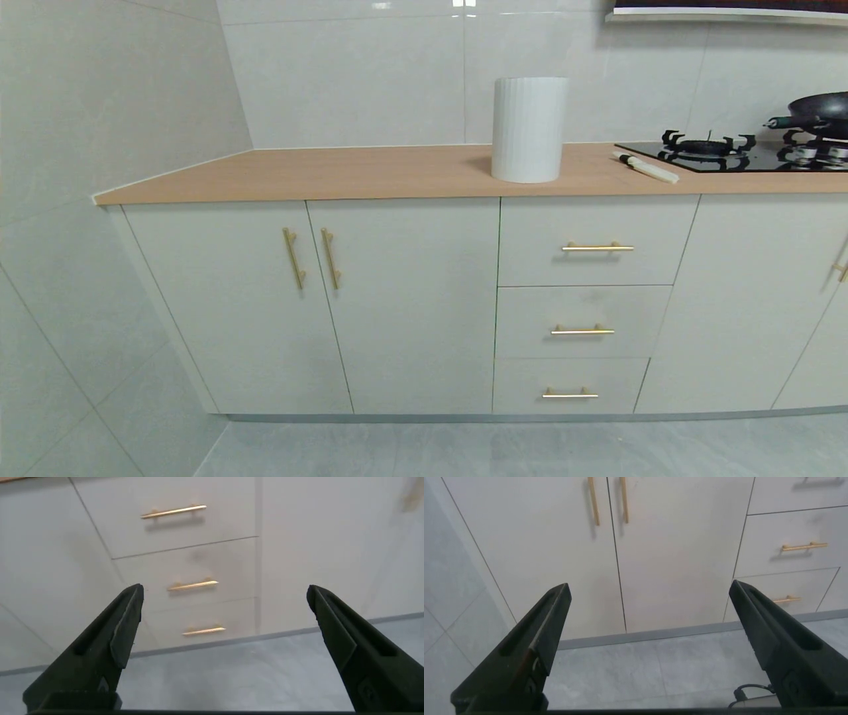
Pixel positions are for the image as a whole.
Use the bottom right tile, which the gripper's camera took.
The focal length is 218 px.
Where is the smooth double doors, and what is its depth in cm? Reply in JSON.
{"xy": [676, 556], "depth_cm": 72.6}
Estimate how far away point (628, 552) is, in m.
0.70
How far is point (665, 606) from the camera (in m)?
0.85
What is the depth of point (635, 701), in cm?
80.9
